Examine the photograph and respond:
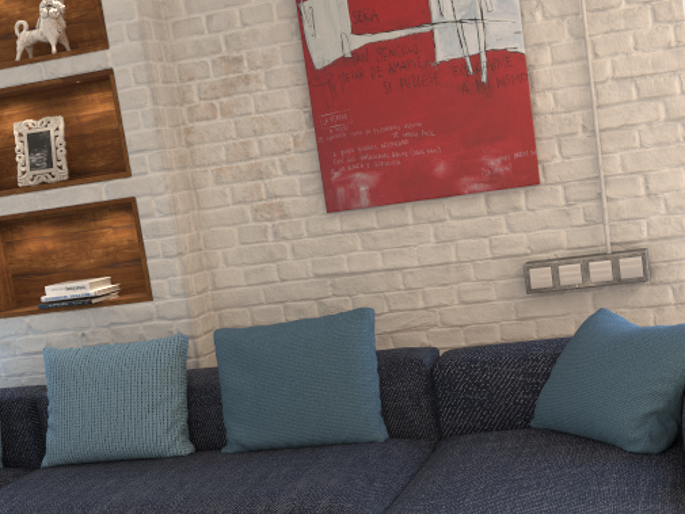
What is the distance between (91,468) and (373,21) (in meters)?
1.74

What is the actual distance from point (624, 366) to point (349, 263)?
1.29 meters

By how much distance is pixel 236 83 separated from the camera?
13.9 feet

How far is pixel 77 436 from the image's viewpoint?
384 centimetres

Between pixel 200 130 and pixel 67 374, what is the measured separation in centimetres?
100

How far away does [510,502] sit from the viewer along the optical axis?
2770 mm

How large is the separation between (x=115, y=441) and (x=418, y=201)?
4.26 ft

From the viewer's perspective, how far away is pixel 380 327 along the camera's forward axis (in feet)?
13.7

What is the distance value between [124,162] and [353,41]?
3.20 feet

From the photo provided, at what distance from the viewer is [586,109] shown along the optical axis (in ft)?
12.8

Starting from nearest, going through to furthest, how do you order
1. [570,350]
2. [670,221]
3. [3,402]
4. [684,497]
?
1. [684,497]
2. [570,350]
3. [670,221]
4. [3,402]

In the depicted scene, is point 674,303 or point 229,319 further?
point 229,319

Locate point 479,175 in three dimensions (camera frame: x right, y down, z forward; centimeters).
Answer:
(46, -27, 398)

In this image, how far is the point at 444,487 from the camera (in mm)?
2984

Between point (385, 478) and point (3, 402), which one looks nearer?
point (385, 478)

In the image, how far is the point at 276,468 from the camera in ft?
11.2

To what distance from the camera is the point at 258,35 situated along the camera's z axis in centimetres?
419

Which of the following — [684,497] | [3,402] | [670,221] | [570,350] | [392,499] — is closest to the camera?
[684,497]

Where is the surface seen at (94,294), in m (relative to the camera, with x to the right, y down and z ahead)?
(-0.89, 0.14, 4.26)

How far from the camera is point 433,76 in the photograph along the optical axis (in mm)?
3992

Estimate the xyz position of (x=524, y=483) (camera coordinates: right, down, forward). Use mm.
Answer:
(454, 565, 2905)

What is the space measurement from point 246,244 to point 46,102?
3.02ft
